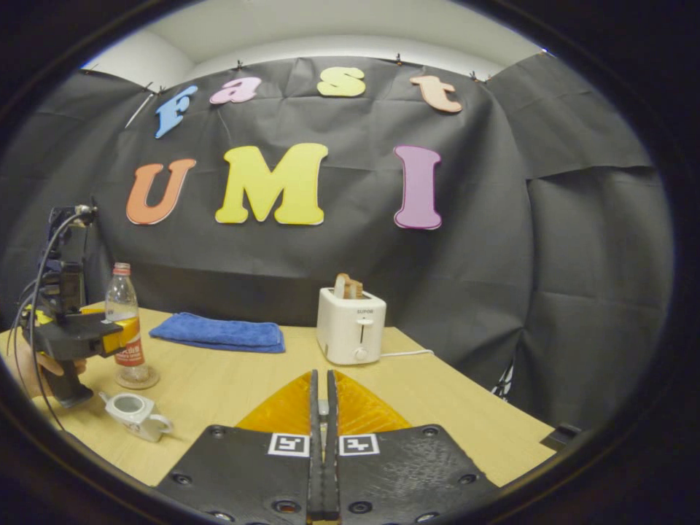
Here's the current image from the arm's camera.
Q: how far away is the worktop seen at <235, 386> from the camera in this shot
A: The depth is 322 millimetres.
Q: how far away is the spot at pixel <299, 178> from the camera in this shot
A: The depth is 668 millimetres.
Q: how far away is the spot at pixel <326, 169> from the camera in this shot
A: The depth is 670 millimetres.
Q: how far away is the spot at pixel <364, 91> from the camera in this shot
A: The depth is 683 millimetres.
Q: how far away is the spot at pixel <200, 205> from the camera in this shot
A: The depth is 640 millimetres.
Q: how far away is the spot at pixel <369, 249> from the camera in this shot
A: The depth is 675 millimetres.
